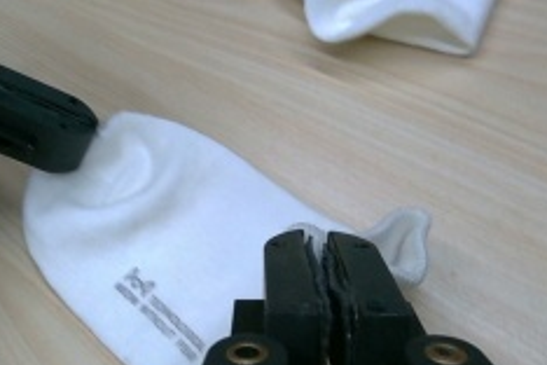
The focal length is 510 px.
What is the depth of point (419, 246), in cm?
15.3
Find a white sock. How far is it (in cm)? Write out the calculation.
Pixel: (153, 225)
Edge pixels: (80, 316), (234, 156)
Apparent size = √((234 - 80)² + (316 - 156)²) = 222 px
Physical size ≈ 8.1 cm
Depth = focal length · physical size / apparent size = 510 · 8.1 / 222 = 18.6 cm
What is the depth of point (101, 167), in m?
0.20
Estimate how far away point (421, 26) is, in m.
0.20
